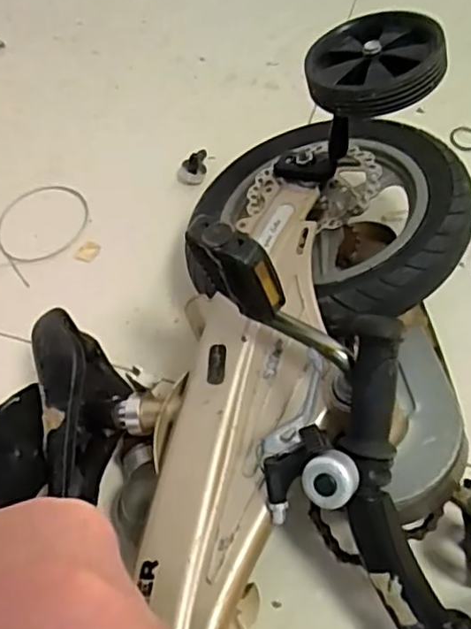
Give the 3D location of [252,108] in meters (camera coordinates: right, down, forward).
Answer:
(0.024, -0.294, 0.897)

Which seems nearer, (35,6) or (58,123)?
(58,123)

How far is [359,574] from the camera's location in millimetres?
556

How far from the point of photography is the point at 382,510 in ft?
1.492

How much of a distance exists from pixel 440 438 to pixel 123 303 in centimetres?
38.6

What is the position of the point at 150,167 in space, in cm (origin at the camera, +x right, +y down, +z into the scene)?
(-11.2, -19.3, 83.2)

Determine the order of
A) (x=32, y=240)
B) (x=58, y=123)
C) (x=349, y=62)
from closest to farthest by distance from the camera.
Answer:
(x=349, y=62)
(x=32, y=240)
(x=58, y=123)

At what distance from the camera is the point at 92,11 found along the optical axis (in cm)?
106.1

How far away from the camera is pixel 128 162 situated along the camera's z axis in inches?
33.13

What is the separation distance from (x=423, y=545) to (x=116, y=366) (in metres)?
0.352

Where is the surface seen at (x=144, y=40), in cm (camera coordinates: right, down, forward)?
(-14.5, -43.6, 99.1)

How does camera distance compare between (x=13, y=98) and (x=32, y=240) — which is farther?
(x=13, y=98)

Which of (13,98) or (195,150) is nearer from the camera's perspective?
(195,150)

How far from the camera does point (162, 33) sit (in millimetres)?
976

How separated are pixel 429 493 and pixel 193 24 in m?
0.794

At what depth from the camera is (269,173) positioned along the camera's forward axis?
66.6 cm

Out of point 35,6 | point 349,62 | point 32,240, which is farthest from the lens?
point 35,6

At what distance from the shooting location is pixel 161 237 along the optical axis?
2.521ft

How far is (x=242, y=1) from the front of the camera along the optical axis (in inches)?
40.01

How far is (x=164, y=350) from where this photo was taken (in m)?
0.715

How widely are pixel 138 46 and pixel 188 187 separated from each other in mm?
323

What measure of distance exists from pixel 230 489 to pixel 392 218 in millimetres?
437

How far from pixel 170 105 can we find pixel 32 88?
0.223 metres
